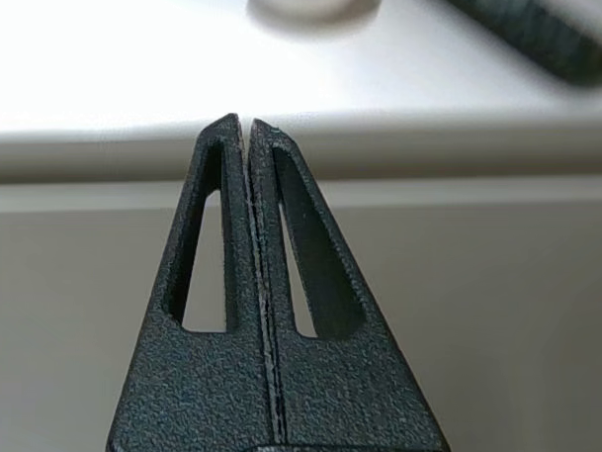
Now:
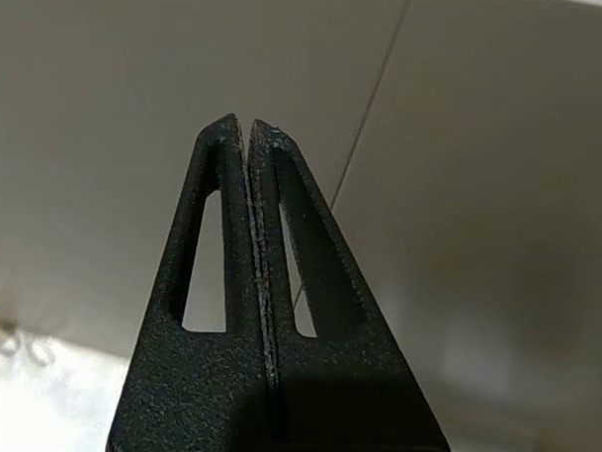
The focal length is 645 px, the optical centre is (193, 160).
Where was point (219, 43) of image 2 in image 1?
[93, 293]
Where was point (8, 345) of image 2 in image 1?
out of view
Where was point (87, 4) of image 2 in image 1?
out of view
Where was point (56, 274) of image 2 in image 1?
out of view
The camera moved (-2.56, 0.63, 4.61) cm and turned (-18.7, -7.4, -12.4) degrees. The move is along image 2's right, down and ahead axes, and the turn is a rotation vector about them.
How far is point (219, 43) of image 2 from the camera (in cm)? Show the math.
In image 1: (93, 293)
Lens distortion: small
Corrected for the turn = (93, 293) rotated by (18.7, 7.4, 12.4) degrees = (175, 66)
Disparity in x = 175 - 219 = -44 px
Pixels from centre = 175 - 193 = -18 px
Depth = (focal length × move right - pixels from centre × move ahead) / disparity = (645 × (-2.56) - (-18) × 4.61) / (-44) = (-1651.2 - (-82.98)) / (-44) = -1568.22 / (-44) = 35.6 cm
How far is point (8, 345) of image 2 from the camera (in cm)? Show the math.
In image 1: out of view, so can't triangulate
Estimated depth ≈ 111.3 cm
